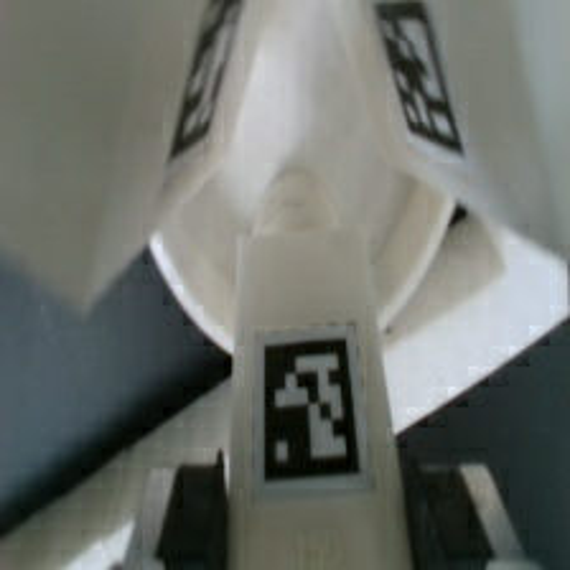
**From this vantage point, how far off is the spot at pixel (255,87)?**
13.4 cm

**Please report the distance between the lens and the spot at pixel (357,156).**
14.1 cm

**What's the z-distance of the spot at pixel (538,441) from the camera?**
19.0 cm

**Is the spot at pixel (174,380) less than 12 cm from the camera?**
nope

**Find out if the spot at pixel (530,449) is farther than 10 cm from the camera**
yep

